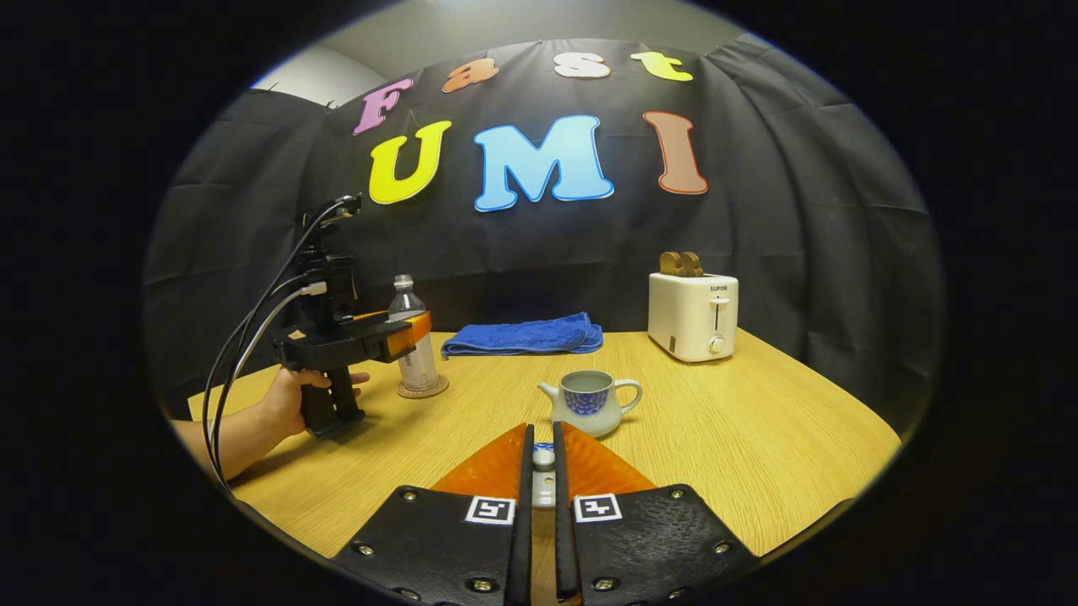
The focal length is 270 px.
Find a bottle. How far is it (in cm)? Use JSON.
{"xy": [417, 363], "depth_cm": 36.8}
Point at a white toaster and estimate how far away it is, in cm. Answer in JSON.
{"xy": [691, 301], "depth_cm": 39.4}
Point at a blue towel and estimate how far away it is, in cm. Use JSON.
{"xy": [559, 335], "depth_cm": 57.4}
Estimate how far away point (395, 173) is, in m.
0.626
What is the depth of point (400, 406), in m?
0.329
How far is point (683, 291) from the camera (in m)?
0.405
